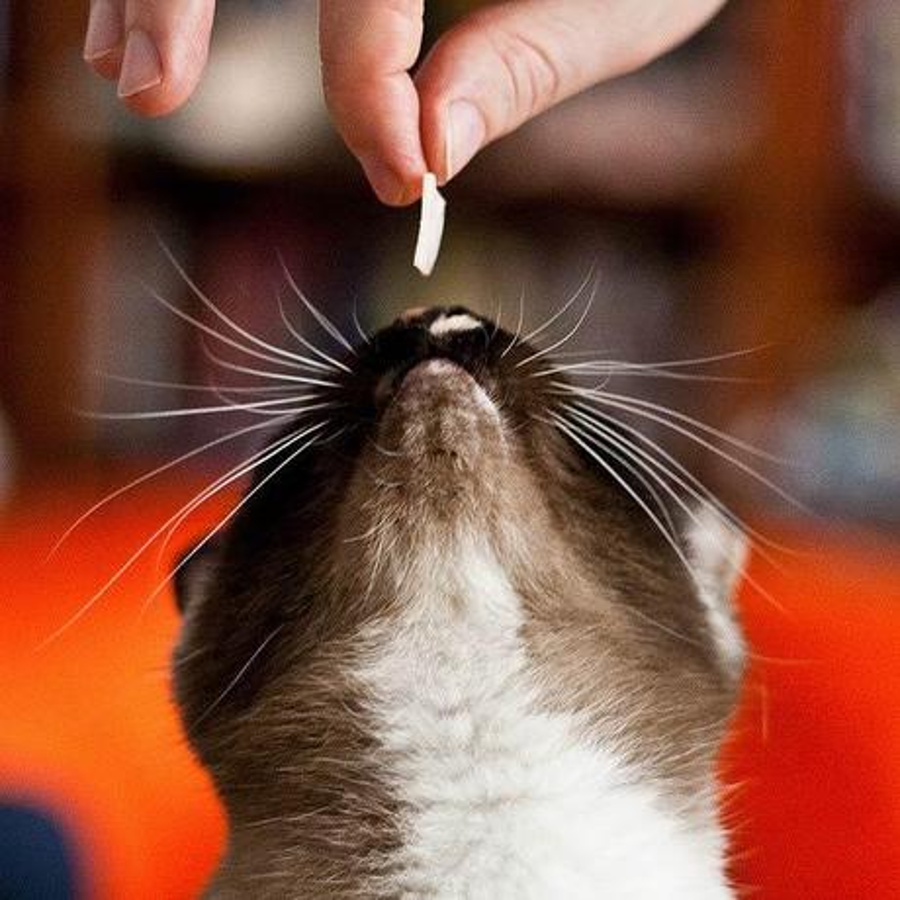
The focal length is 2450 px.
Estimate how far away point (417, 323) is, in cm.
49.9
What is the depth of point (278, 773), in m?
0.51
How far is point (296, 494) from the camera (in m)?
0.52
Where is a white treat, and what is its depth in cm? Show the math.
Position in the image: (429, 225)
Edge pixels: (425, 274), (433, 175)
Size in the image = √((433 − 425)² + (274 − 175)²) = 99 px
Physical size ≈ 1.7 cm
Distance = focal length × physical size / size in the image = 2450 × 1.7 / 99 = 42.1 cm
